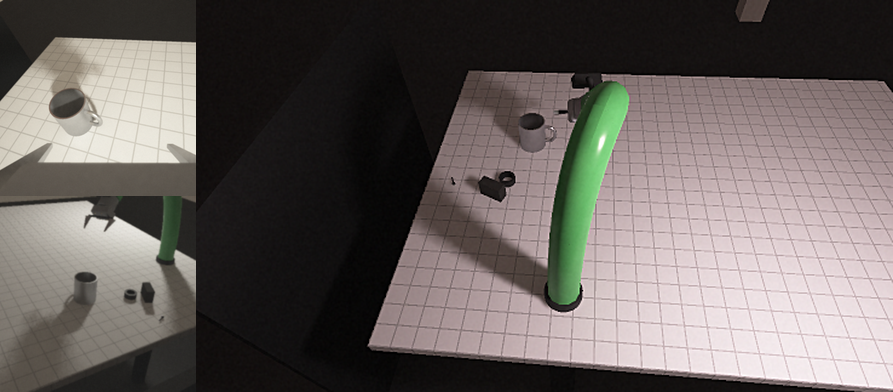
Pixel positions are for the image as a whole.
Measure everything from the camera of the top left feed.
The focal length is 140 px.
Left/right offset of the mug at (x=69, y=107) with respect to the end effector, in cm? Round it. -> left 9
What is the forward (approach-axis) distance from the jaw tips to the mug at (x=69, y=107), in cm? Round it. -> 25
